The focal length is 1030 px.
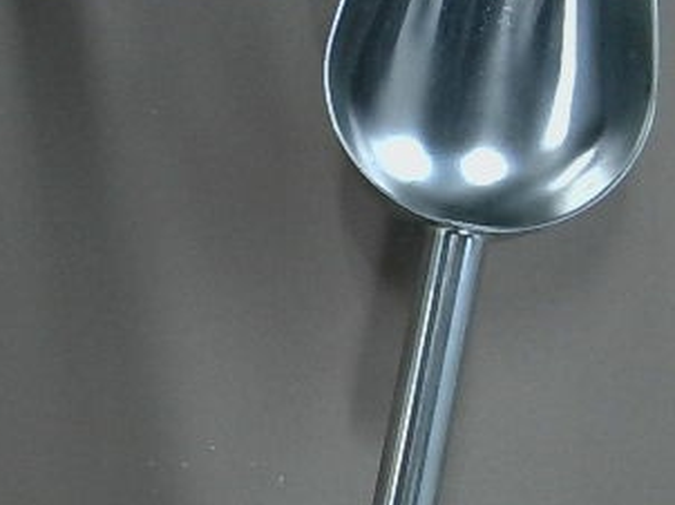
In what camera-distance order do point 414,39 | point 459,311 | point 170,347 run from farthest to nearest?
point 170,347 → point 414,39 → point 459,311

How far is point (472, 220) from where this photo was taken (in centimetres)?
30.8

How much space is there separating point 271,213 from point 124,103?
0.06m

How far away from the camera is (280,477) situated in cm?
34.9

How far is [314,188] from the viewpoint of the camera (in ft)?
1.16

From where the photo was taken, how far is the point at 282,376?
0.35m

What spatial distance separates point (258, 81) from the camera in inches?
13.87

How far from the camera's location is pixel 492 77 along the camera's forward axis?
33.1 cm

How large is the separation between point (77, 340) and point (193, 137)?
80 millimetres

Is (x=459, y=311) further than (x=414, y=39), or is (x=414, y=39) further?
(x=414, y=39)

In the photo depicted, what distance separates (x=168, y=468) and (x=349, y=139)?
128 mm

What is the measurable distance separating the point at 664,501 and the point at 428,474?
101mm

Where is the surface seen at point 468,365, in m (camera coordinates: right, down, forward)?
(0.043, 0.038, 0.352)

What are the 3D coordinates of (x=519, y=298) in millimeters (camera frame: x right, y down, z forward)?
(60, 16, 353)

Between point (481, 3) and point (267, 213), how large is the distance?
0.10m

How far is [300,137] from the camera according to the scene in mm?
352

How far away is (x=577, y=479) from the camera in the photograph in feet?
1.16

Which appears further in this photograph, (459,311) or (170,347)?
(170,347)

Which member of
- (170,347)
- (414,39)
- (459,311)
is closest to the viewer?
(459,311)

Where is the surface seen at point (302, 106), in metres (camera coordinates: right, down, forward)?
(-0.012, -0.049, 0.353)

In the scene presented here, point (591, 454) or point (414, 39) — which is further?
point (591, 454)

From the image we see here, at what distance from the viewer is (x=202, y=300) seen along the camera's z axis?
0.35 m

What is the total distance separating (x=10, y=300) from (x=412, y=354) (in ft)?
0.46
